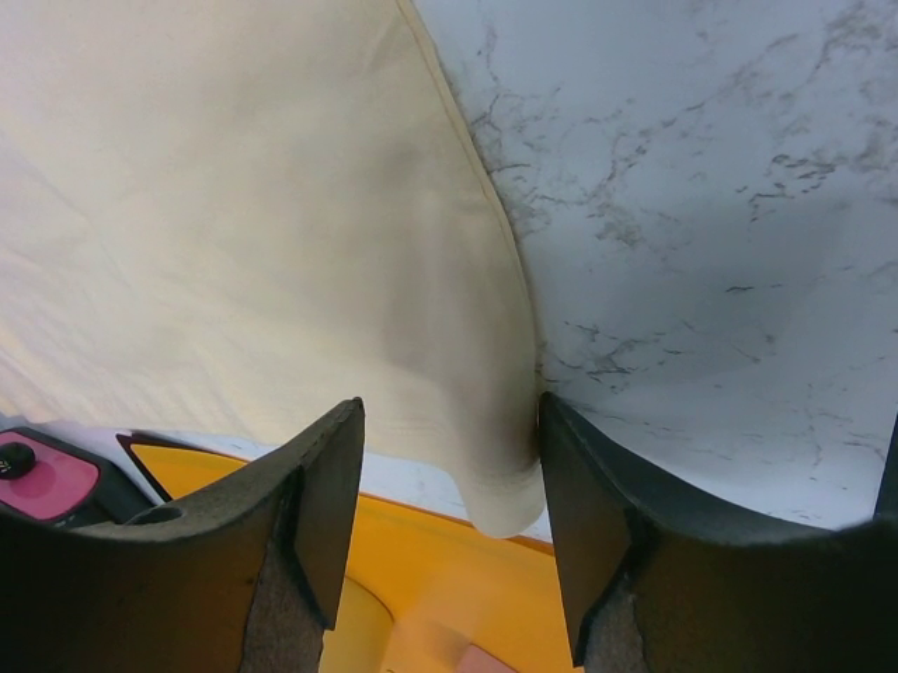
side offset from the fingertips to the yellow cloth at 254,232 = left 2.2 inches
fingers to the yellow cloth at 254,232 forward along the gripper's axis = 1.7 inches
